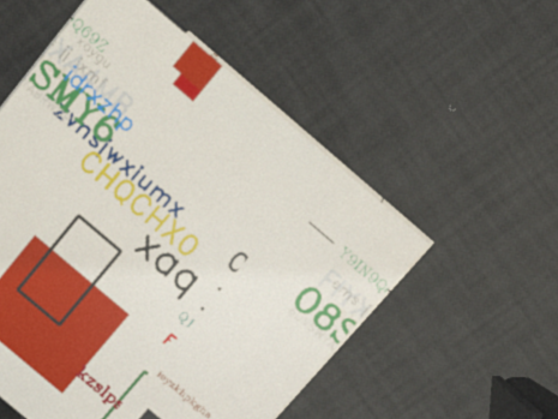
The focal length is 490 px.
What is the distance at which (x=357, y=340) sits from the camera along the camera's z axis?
0.531 ft

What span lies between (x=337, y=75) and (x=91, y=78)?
0.098 metres

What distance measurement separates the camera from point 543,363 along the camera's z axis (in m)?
0.164

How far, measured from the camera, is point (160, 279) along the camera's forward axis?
0.249 feet

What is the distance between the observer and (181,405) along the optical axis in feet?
0.253

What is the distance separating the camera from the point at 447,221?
0.527ft

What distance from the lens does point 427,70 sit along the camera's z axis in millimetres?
158

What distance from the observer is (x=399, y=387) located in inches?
6.42

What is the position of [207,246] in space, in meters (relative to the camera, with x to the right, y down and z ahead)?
(-0.011, 0.006, 0.076)

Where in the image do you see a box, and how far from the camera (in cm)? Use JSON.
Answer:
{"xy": [145, 252], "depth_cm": 7.5}

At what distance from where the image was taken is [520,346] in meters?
0.164

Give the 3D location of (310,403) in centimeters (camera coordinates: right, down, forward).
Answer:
(1.0, 6.5, 16.2)
